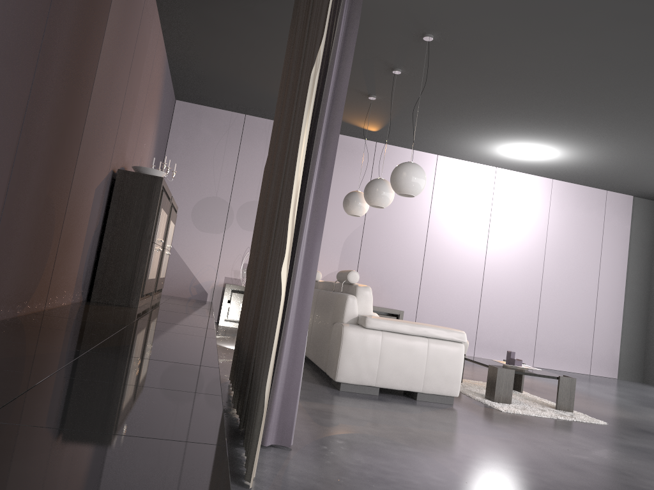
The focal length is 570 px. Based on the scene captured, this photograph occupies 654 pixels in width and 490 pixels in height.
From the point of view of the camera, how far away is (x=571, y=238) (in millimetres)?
9107

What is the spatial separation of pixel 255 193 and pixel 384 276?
2.26 m

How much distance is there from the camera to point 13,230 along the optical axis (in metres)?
2.59

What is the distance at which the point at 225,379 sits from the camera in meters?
3.68

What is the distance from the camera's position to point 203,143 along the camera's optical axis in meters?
8.06

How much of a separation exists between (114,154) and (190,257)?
3.53 m

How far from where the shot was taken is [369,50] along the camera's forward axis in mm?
5453

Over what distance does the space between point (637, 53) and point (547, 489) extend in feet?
12.5

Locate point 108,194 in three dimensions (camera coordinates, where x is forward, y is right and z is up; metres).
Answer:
(4.59, -1.77, 0.19)

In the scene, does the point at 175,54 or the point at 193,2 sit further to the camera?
the point at 175,54

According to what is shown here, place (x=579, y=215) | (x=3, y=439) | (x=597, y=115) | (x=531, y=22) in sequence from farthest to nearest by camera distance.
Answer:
(x=579, y=215) → (x=597, y=115) → (x=531, y=22) → (x=3, y=439)

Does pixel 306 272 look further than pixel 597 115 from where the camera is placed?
No

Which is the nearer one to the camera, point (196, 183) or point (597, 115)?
point (597, 115)

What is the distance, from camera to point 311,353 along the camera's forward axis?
188 inches

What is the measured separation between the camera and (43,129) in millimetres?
2747

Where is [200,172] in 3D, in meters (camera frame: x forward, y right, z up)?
(8.01, -1.79, 0.63)

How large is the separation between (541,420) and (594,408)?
147 centimetres

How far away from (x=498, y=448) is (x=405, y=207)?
19.1 ft

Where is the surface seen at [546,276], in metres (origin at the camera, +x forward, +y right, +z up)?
(8.95, 3.47, -0.94)

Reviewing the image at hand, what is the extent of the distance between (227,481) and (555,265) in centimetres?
885

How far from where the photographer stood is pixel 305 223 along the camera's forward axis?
239cm

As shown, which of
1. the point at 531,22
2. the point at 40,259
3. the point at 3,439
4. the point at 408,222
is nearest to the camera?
the point at 3,439

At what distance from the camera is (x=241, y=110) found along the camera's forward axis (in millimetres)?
8040
